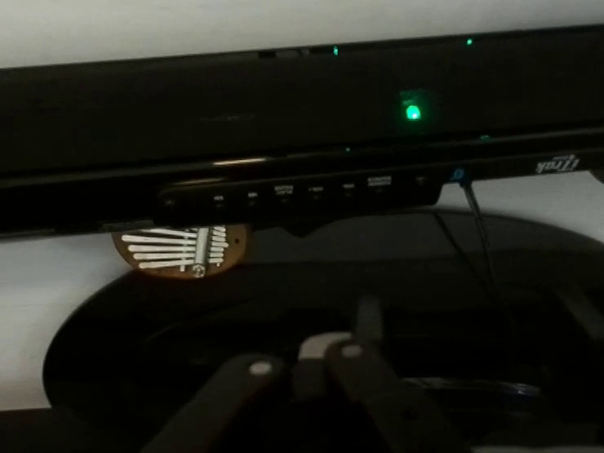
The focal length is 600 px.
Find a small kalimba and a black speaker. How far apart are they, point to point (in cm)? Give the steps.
Small kalimba: at (181, 252), depth ~ 30.1 cm
Black speaker: at (157, 118), depth ~ 24.3 cm
Difference in the image plane ~ 5.6 cm
Depth difference = 30.1 - 24.3 = 5.8 cm
Distance = sqrt(difference in the image plane**2 + depth difference**2) = sqrt(5.6**2 + 5.8**2) = 8.1 cm
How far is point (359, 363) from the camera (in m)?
0.120
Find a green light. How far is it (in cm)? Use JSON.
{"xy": [412, 112], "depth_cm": 24.7}
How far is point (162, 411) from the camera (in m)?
0.358
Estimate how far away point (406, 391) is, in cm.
10.3
